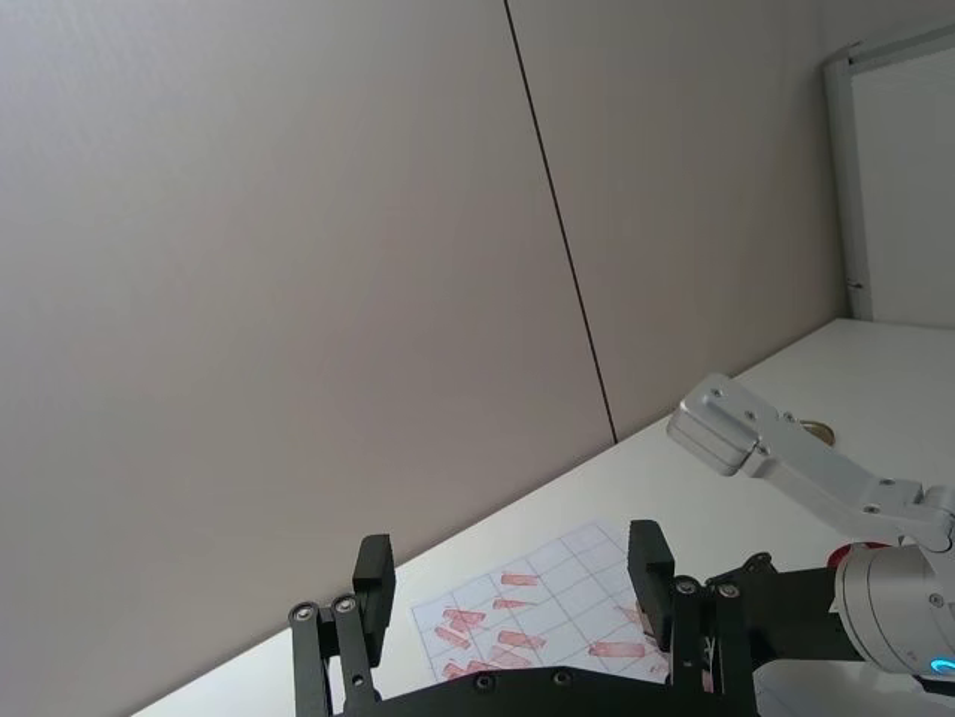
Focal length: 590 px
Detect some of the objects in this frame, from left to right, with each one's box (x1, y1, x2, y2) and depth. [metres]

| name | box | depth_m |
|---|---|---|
| white grid paper | [412, 523, 798, 717] | 0.482 |
| brass round object | [800, 420, 836, 447] | 0.607 |
| white framed board | [825, 18, 955, 327] | 0.742 |

